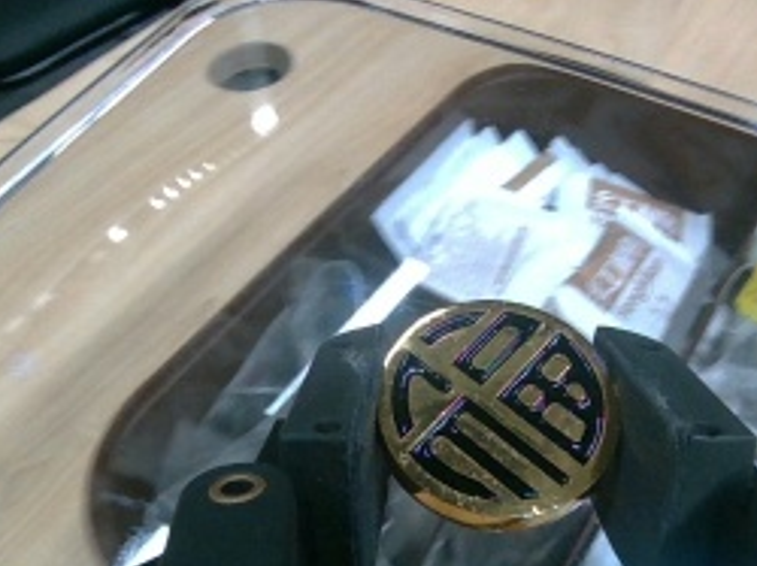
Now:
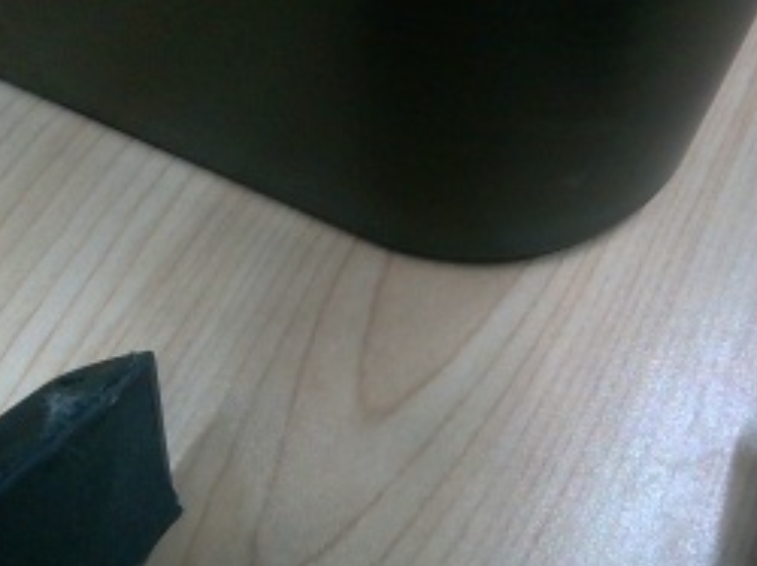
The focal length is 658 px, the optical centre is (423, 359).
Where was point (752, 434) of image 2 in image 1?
out of view
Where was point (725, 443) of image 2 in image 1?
out of view
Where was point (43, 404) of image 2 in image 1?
on the gripper
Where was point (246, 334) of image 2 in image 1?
out of view
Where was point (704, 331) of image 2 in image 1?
out of view
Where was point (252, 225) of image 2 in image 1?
out of view
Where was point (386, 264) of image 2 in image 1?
out of view
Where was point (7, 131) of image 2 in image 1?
out of view
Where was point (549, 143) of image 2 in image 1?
out of view
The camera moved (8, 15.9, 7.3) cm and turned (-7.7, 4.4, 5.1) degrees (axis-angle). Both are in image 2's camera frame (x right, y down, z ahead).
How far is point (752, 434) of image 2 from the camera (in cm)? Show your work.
Match in image 1: out of view, so can't triangulate
Estimated depth ≈ 9.8 cm
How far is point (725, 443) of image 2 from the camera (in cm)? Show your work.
Match in image 1: out of view, so can't triangulate
Estimated depth ≈ 9.8 cm
